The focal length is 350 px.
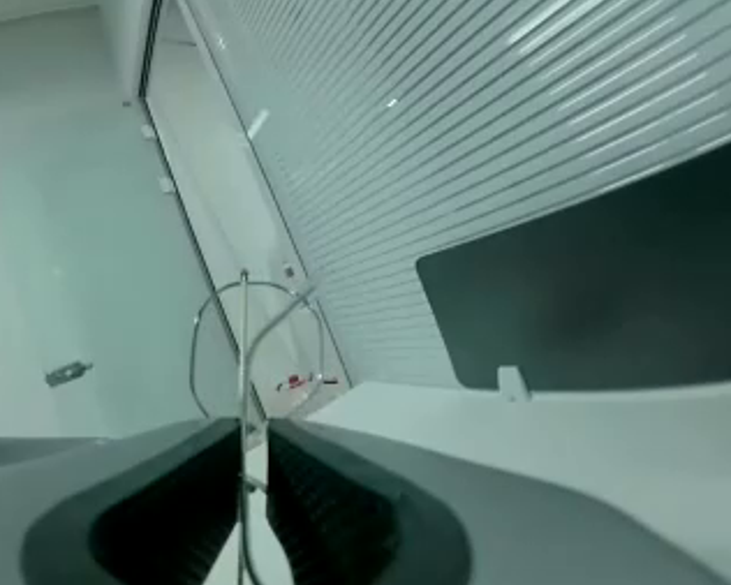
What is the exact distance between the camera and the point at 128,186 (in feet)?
4.347

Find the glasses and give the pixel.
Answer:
[248, 354]

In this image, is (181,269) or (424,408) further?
(181,269)

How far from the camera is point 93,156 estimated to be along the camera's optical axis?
123.5 cm

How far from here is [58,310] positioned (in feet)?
3.548

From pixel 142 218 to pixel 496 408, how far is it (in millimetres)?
1549

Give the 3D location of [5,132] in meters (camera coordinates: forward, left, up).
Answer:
(0.968, 1.682, 0.761)

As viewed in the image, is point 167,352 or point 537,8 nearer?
point 537,8

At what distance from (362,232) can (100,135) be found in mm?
1554

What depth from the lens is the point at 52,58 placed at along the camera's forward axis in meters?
1.126

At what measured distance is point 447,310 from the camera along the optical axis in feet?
1.843

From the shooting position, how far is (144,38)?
1053 mm

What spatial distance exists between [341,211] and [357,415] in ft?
1.303

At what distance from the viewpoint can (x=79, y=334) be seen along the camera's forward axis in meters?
1.123

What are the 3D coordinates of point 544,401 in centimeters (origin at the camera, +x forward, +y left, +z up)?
(48.9, -25.3, -15.1)

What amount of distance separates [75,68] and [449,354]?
2.212 metres

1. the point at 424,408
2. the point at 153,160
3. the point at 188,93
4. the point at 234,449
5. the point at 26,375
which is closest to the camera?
the point at 234,449

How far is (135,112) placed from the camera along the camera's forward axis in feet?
4.566
